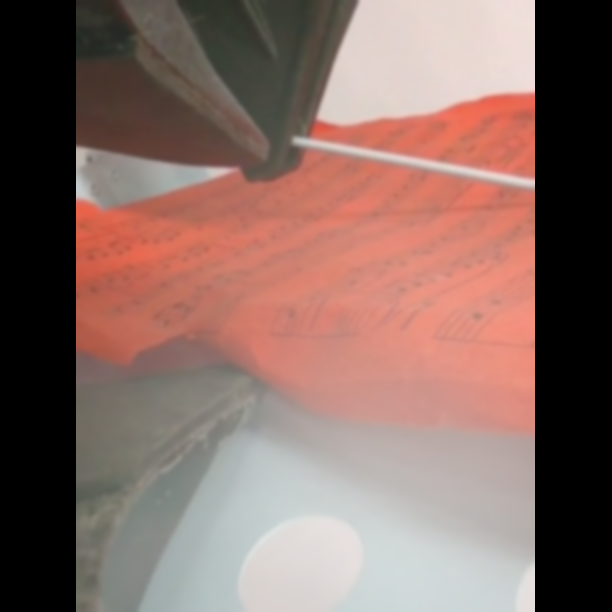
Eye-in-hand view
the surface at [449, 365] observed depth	11cm
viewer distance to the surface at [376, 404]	12cm
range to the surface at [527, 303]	12cm
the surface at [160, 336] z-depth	15cm
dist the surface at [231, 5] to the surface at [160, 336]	10cm
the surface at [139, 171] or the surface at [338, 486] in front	the surface at [338, 486]
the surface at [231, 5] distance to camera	19cm
